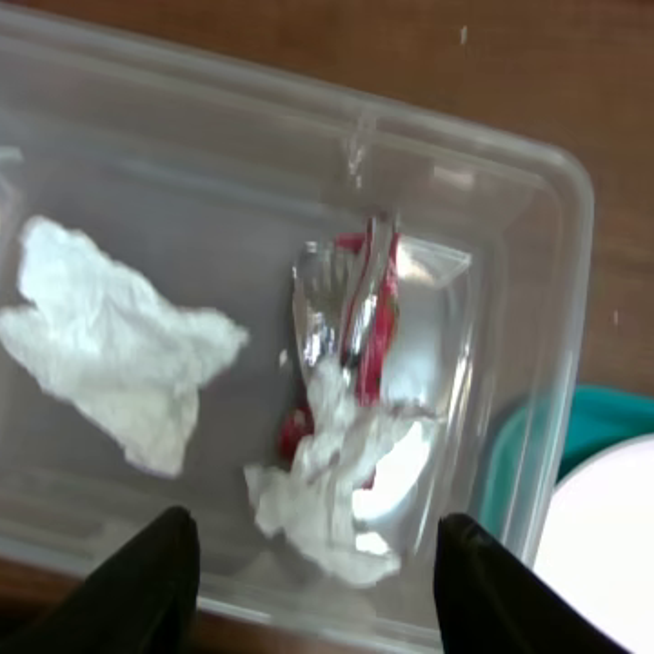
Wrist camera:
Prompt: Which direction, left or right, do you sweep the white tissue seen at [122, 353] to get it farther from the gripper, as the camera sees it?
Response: Left.

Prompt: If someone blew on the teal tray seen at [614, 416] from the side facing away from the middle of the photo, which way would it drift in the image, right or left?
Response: Left.

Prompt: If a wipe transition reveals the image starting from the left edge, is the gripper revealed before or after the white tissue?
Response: After.

